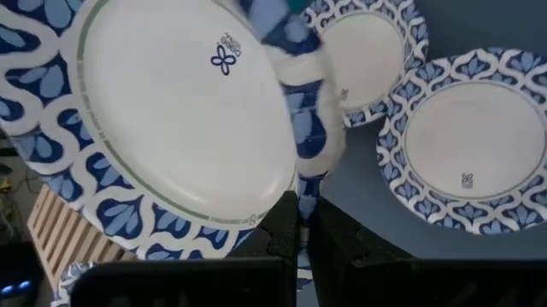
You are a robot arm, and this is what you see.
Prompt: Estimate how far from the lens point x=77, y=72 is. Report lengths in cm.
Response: 15.7 centimetres.

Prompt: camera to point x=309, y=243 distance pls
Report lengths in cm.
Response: 9.0 centimetres.

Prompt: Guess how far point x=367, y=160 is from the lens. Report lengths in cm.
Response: 38.7 centimetres.

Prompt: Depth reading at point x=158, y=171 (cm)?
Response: 18.0 centimetres.

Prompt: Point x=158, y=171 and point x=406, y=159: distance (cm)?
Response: 27.2 centimetres.

